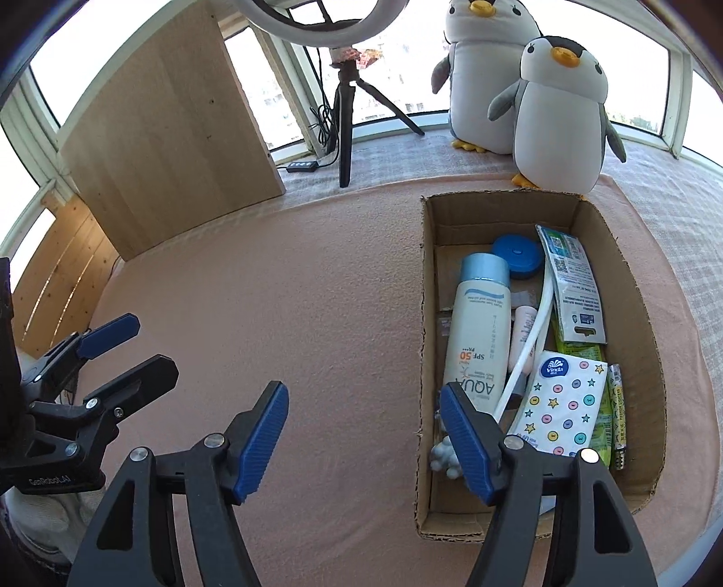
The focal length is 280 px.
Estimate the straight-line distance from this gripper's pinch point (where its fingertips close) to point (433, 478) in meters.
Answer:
0.104

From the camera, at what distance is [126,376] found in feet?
0.291

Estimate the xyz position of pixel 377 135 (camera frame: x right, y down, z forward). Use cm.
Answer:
(2.8, -33.3, 44.3)

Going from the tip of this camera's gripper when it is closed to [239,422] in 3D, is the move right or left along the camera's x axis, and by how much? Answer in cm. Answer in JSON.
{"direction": "left", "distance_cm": 4.2}

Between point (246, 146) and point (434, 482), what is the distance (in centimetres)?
48.8

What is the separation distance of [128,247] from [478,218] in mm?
773

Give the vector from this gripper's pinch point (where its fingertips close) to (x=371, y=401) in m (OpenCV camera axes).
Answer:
(0.006, 0.034, 0.088)

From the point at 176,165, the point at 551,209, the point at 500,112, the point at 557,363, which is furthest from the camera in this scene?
the point at 176,165

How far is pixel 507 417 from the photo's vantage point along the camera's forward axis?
6.82 inches

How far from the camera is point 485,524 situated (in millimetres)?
119

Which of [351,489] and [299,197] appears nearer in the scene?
[351,489]

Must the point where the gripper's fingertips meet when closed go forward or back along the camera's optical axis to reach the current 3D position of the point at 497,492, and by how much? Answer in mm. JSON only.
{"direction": "back", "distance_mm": 73}

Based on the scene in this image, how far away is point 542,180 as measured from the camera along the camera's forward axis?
0.834 ft

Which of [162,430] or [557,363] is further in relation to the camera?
[162,430]

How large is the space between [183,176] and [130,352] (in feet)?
1.071

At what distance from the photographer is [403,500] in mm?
170

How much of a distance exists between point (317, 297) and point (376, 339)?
0.269ft

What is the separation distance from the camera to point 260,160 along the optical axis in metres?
0.376

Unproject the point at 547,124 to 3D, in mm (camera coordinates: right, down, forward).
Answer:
(195, -200, 194)

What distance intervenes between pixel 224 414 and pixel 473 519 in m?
0.242

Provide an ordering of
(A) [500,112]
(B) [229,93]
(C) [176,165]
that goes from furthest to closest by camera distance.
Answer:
1. (C) [176,165]
2. (B) [229,93]
3. (A) [500,112]

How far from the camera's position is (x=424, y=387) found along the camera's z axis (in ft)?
0.505

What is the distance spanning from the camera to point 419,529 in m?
0.110

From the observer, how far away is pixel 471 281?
0.671 feet

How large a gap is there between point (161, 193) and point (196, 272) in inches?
8.78

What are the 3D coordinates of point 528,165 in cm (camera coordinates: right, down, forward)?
(19.7, -17.6, 25.3)
